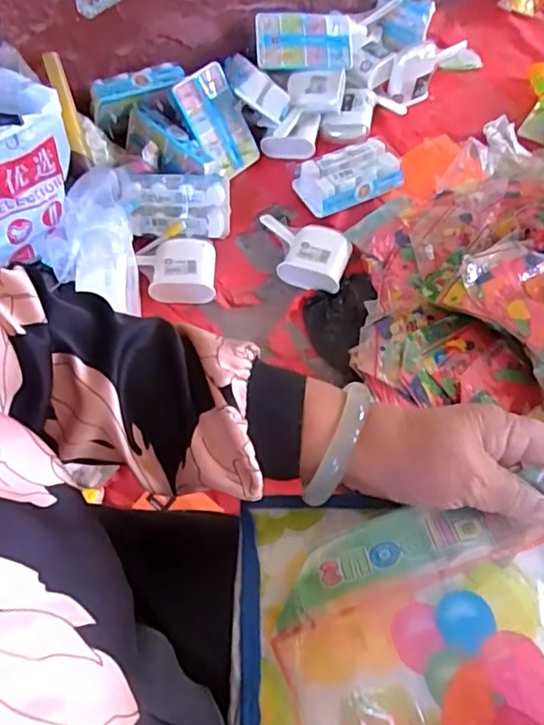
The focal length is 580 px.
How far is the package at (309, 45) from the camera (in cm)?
111.8
